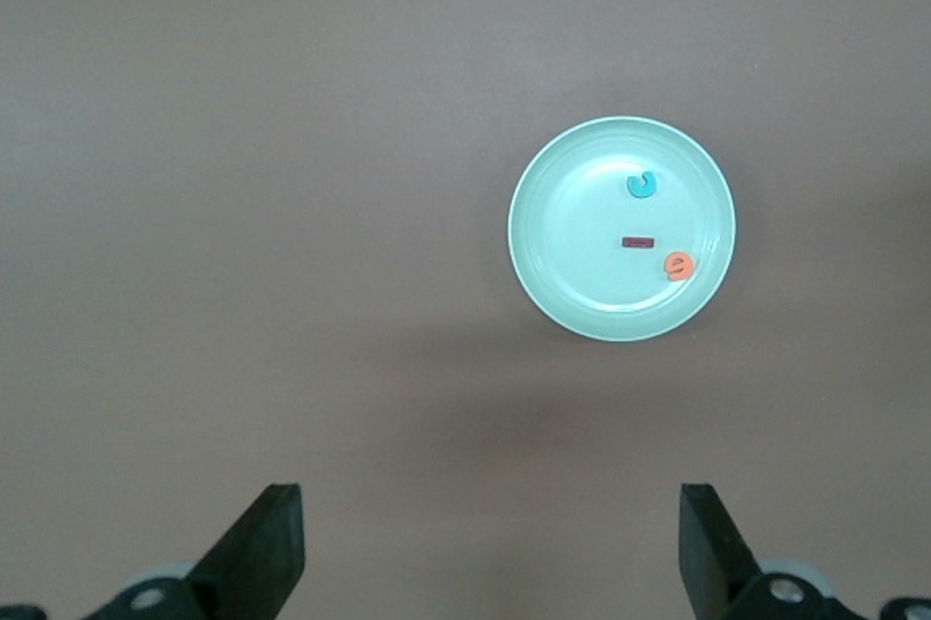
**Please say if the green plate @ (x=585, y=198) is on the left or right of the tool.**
right

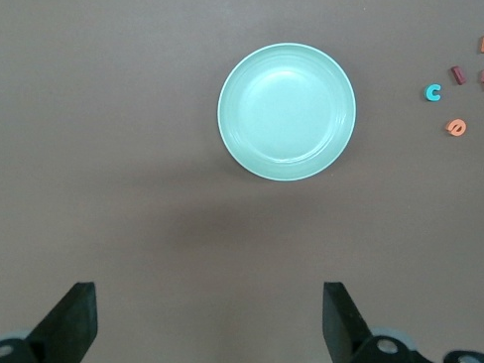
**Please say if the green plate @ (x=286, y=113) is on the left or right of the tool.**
right

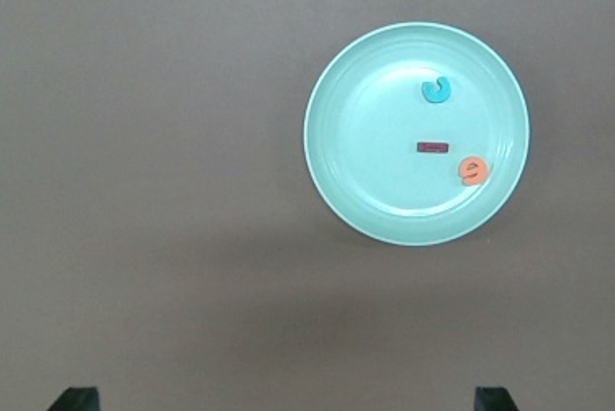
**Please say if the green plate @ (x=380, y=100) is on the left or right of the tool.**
right

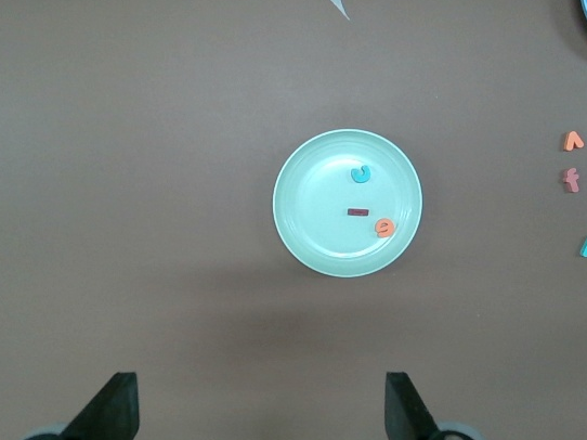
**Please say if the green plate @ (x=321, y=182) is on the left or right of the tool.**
right

